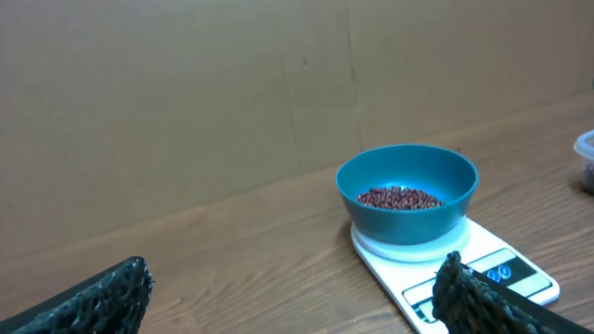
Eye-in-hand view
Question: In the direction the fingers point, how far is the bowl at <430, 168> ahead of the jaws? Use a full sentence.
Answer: Ignoring sideways offset, the bowl at <430, 168> is ahead of the fingertips along the approach axis by 31.3 centimeters.

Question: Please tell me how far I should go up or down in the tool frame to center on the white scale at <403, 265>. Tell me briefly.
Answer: Shift 18.0 centimeters down.

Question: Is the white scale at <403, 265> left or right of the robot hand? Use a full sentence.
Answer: Relative to the end effector, the white scale at <403, 265> falls on the right.

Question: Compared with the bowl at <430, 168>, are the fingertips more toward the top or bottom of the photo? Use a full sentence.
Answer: The fingertips are nearer the bottom of the photo than the bowl at <430, 168>.

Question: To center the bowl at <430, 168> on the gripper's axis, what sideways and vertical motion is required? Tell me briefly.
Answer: Move 18.7 centimeters right and 11.7 centimeters down.

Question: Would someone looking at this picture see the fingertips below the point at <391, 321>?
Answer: No.

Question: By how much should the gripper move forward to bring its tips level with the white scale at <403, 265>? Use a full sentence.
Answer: Counting only the direction the gripper points, the white scale at <403, 265> is ahead of the jaw tips by 18.9 centimeters.

